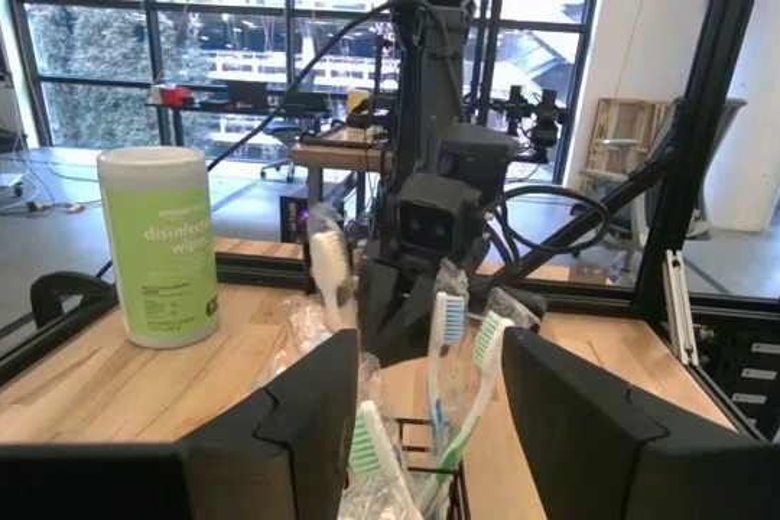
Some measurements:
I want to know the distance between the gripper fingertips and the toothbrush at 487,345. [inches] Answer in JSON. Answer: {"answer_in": 5.1}
